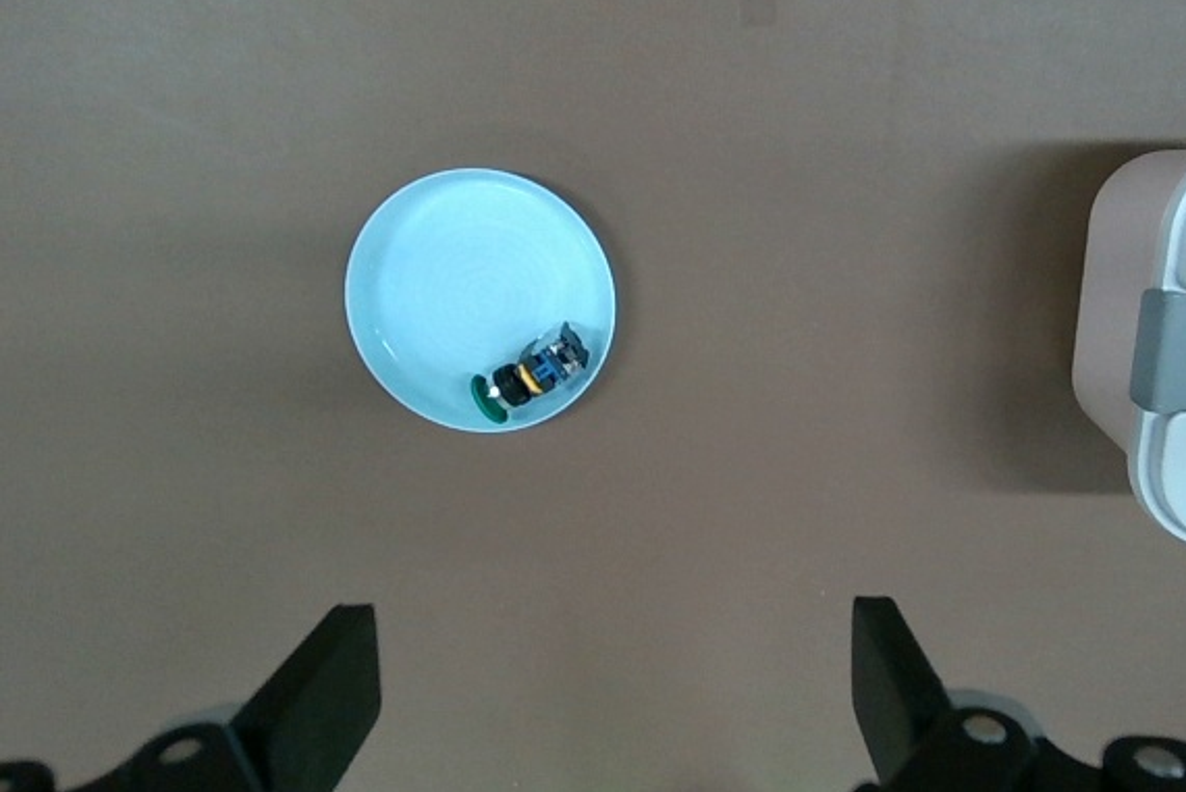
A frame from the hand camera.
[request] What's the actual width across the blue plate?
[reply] 183 mm
